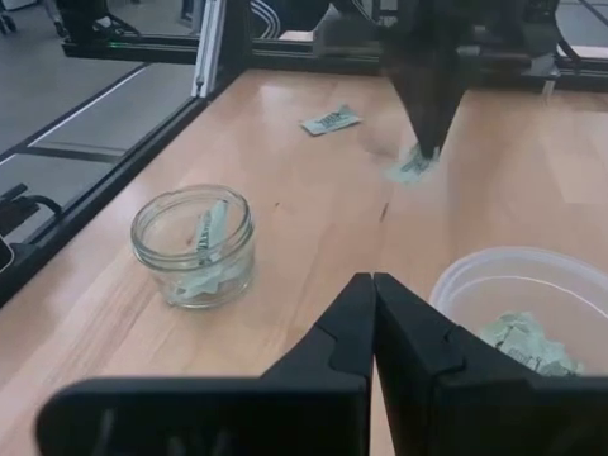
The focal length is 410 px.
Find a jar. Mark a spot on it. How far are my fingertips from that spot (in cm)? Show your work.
Where the fingertips would meet: pixel (377, 299), depth ≈ 10.9 cm
Jar: pixel (193, 226), depth ≈ 27.2 cm
Forward = object depth - fingertip depth = 27.2 - 10.9 = 16.3 cm
Right of the fingertips ≈ -10.7 cm
Down from the fingertips ≈ -2.1 cm
Distance = √(forward² + right² + down²) = √(16.3² + (-10.7)² + (-2.1)²) = 19.6 cm
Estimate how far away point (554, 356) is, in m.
0.208
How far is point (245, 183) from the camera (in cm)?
36.2
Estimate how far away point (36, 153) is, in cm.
191.0
